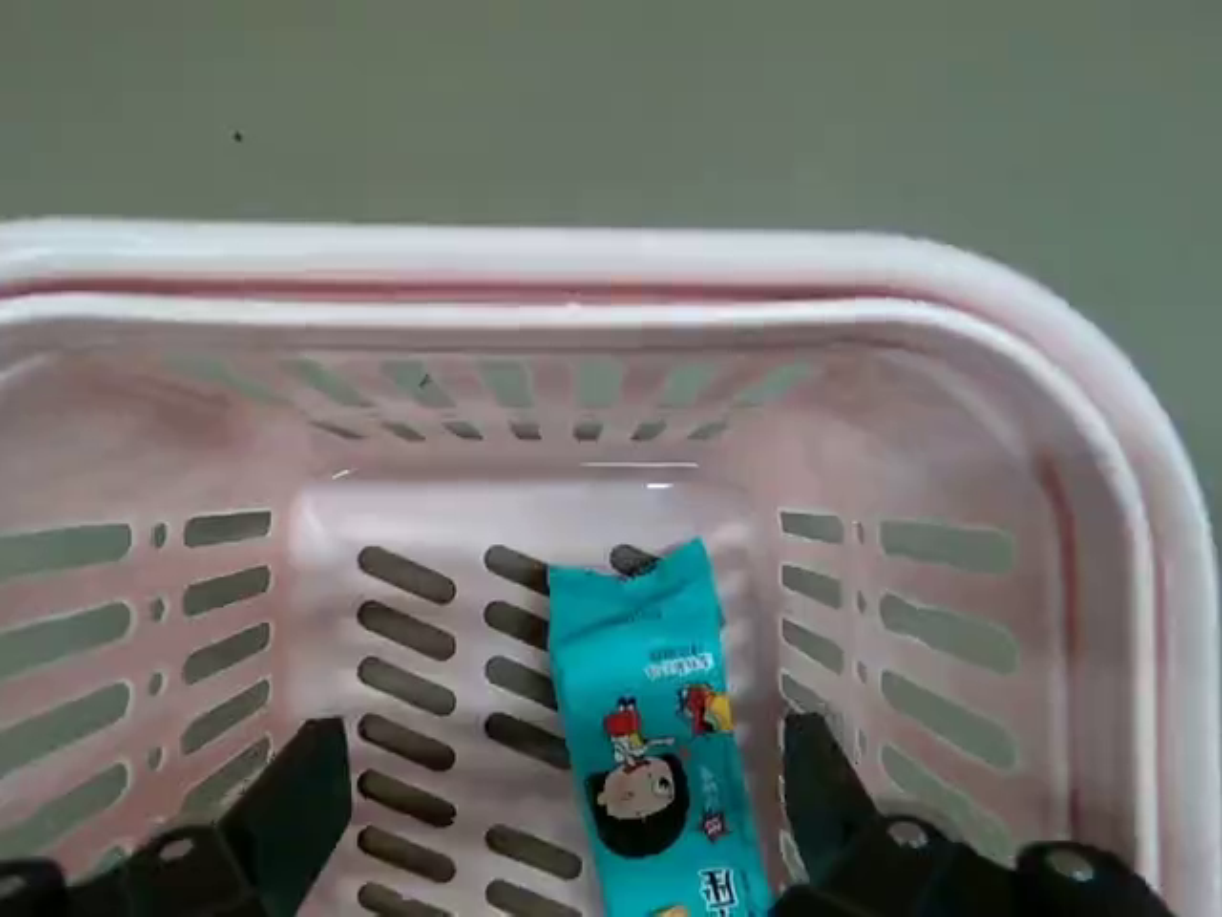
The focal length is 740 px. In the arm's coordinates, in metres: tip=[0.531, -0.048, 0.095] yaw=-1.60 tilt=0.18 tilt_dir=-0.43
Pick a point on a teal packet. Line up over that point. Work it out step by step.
Teal packet: at (638, 667)
Where the gripper would land: (570, 657)
Offset right in the picture ≈ 0.020 m
Offset up in the picture ≈ -0.002 m
Picture right, in the arm's axes = (cos(yaw), sin(yaw)) = (cos(-1.60), sin(-1.60)) = (-0.029, -1.000)
Picture up, in the arm's axes = (-sin(yaw), cos(yaw)) = (1.000, -0.029)
Move = offset right · picture right + offset up · picture up = 0.020 · (-0.029, -1.000) + (-0.002) · (1.000, -0.029) = (-0.003, -0.020) m
New position = tip + move = (0.531, -0.048) + (-0.003, -0.020) = (0.528, -0.068) m
Distance to move = √((-0.003)² + (-0.020)²) = 0.02022 m
Lined up to begin with (within 0.02 m)? 0.02022 ≥ 0.02, so no
